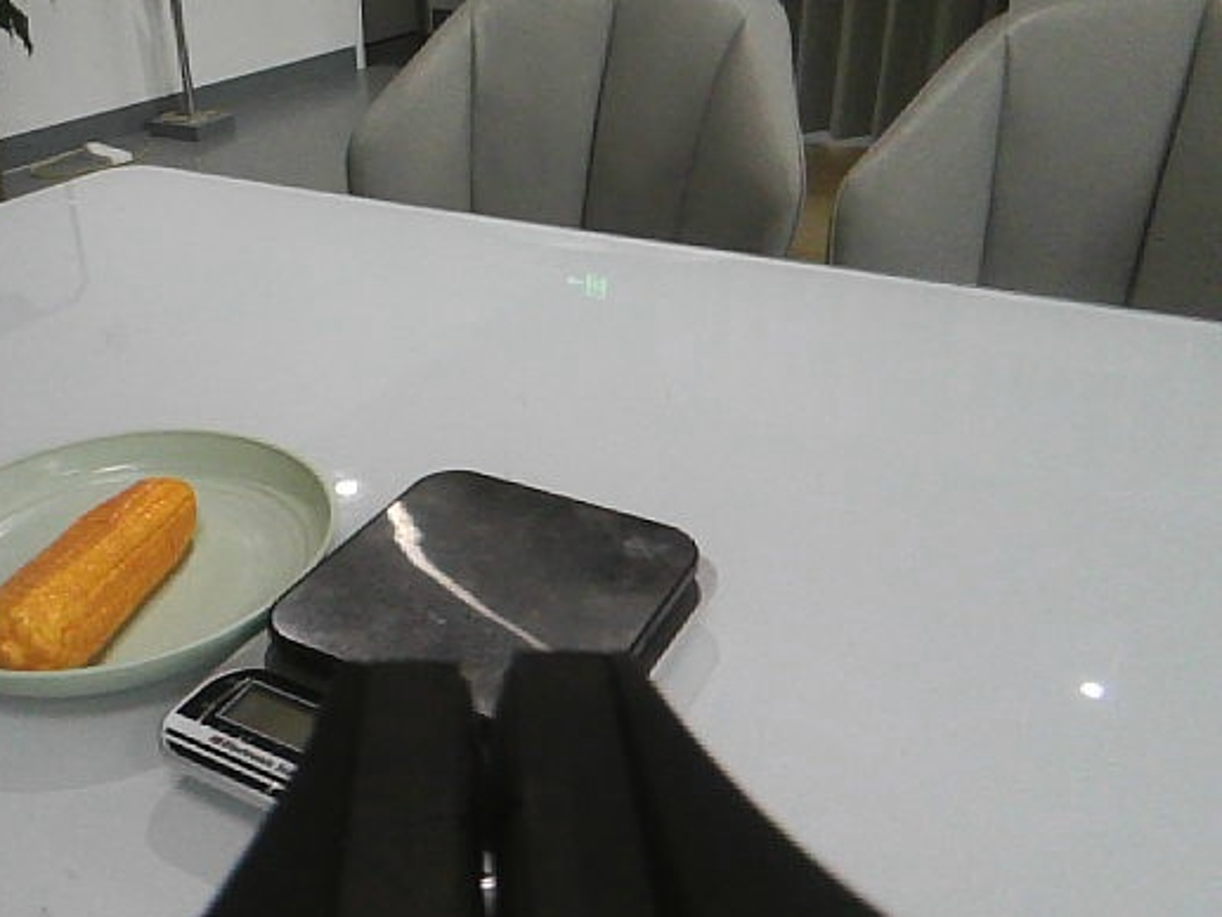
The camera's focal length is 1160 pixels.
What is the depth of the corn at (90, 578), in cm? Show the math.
True size ≈ 4.4 cm
Edge pixels: (56, 541), (126, 618)
Size in pixels = √((126 - 56)² + (618 - 541)²) = 104 px
Distance = focal length × true size / size in pixels = 1160 × 4.4 / 104 = 49.1 cm
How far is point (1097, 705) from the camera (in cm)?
45.0
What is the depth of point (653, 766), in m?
0.089
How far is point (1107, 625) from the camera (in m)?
0.494
